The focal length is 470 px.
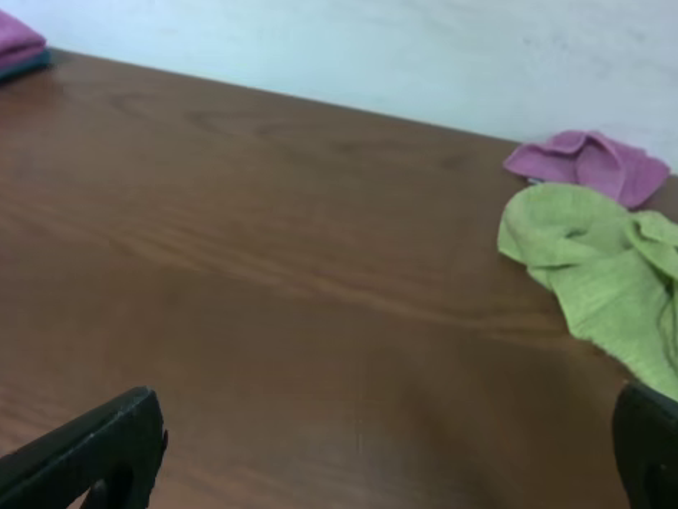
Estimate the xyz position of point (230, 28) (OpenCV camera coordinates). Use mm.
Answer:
(-150, -316, 661)

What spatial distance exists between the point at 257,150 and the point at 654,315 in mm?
463

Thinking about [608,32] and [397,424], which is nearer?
[397,424]

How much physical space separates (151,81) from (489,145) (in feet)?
1.591

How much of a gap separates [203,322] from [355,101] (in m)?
0.417

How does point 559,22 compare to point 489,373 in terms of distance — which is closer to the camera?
point 489,373

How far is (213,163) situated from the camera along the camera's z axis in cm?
55.6

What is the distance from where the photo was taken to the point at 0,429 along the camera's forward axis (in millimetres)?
332

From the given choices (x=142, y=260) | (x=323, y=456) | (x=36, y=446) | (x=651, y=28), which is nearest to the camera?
(x=36, y=446)

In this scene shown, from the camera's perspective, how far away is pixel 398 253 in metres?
0.468

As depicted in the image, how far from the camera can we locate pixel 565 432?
340 millimetres

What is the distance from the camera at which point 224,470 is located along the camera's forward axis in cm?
31.7

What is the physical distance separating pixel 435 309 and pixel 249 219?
0.696ft

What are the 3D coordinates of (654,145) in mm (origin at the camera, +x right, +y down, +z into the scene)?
(429, -148, 593)

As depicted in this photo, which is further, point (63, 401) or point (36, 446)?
point (63, 401)

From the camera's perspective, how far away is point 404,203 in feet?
1.722

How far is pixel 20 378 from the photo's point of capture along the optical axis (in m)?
0.358

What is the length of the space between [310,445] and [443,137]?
0.450 m

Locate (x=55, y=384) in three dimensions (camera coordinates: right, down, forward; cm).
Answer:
(-20.5, 9.4, 35.6)

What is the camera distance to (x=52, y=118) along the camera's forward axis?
1.971 feet

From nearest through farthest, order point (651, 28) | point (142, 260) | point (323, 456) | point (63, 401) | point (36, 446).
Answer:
point (36, 446) < point (323, 456) < point (63, 401) < point (142, 260) < point (651, 28)

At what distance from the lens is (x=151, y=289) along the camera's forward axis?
42.1 centimetres

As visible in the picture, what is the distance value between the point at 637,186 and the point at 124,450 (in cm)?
60.8
